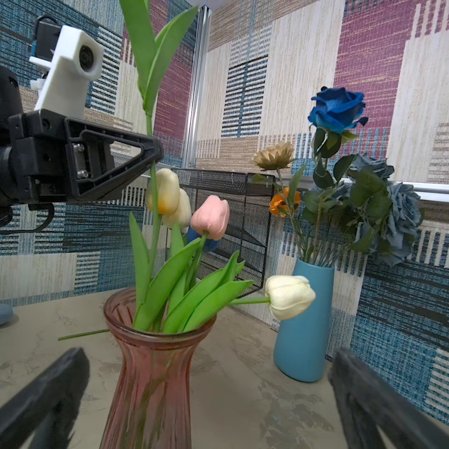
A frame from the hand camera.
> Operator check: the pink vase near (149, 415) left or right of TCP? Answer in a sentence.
Aligning the TCP with the pink vase near (149, 415) requires a shift to the left.
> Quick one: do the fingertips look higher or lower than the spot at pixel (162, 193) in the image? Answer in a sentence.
The fingertips are lower in the image.
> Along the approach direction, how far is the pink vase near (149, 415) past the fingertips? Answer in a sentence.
Along the tool axis, the pink vase near (149, 415) sits beyond the tool tip by 0.057 m.
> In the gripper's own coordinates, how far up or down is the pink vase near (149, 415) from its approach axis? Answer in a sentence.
The up/down move of the end effector in its own frame that lines it up with the pink vase near (149, 415) is 0.139 m down.
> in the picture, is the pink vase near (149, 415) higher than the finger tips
No.
